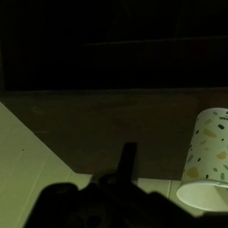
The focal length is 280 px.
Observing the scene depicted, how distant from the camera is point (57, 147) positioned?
56.2 cm

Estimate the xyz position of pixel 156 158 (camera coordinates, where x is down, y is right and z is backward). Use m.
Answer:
(0.082, 0.078, -0.502)

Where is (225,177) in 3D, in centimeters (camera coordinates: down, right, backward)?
(6.7, 11.6, -27.6)

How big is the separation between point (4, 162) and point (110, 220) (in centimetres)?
74.4

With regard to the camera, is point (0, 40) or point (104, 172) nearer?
point (0, 40)

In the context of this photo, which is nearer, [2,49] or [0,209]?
[2,49]

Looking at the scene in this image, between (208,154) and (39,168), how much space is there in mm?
538

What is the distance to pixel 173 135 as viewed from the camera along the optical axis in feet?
1.389

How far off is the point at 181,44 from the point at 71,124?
220 millimetres

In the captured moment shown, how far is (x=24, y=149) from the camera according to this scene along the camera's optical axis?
31.57 inches

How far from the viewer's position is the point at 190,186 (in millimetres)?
329

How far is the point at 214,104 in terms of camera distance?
0.337 metres

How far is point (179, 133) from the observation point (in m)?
0.414

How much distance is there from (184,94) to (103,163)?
0.292 m

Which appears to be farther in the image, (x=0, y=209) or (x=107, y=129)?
(x=0, y=209)

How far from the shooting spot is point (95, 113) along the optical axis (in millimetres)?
428

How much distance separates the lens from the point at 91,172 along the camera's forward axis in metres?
0.632
